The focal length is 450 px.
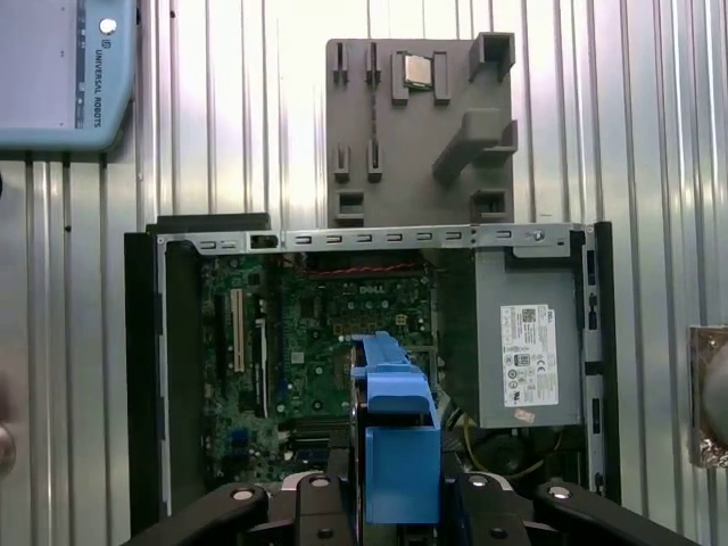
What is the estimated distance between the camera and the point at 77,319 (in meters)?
0.492

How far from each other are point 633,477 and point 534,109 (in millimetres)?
436

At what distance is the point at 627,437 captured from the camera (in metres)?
0.511

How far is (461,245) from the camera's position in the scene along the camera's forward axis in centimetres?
33.6

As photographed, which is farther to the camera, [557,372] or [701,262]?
[701,262]

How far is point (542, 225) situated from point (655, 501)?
1.301ft

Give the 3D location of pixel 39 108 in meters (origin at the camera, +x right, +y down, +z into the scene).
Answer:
(-0.336, -0.177, 0.465)

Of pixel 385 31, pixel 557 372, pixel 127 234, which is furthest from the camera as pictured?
pixel 385 31

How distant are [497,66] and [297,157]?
0.249 metres

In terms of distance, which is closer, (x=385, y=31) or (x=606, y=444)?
(x=606, y=444)

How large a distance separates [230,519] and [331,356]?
1.257 feet

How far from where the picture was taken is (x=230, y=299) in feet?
1.568

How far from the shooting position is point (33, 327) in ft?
1.607

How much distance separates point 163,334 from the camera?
326mm

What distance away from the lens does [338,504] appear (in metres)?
0.103

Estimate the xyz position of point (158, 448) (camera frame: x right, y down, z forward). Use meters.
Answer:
(-0.146, 0.123, 0.323)

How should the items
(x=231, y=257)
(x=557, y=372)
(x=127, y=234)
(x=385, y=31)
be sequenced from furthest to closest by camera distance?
1. (x=385, y=31)
2. (x=231, y=257)
3. (x=557, y=372)
4. (x=127, y=234)

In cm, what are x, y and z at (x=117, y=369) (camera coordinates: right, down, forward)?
(-26.8, 10.0, 49.2)

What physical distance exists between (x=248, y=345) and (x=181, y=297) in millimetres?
112

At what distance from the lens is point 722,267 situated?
0.520 metres

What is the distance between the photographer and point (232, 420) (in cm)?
47.5

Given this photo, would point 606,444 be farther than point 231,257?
No

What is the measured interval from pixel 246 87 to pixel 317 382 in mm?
338
